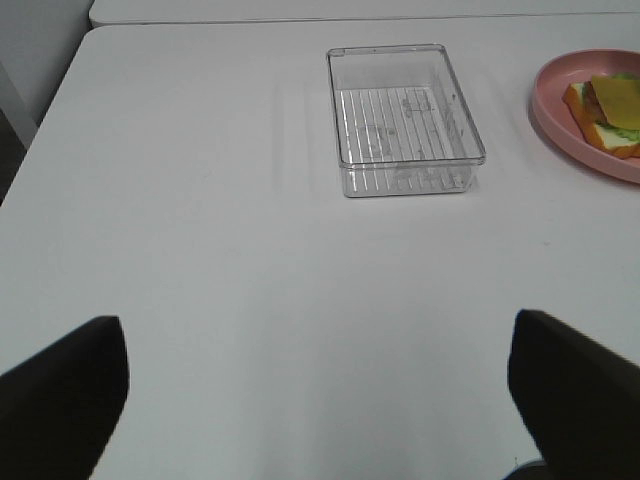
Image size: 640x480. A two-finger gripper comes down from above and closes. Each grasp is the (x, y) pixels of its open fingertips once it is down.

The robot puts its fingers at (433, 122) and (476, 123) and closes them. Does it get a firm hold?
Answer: Yes

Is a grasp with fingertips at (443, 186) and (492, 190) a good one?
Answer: No

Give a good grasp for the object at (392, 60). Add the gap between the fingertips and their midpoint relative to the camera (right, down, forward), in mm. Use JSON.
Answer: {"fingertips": [[437, 132], [473, 112]], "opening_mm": 54, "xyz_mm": [143, -100, 516]}

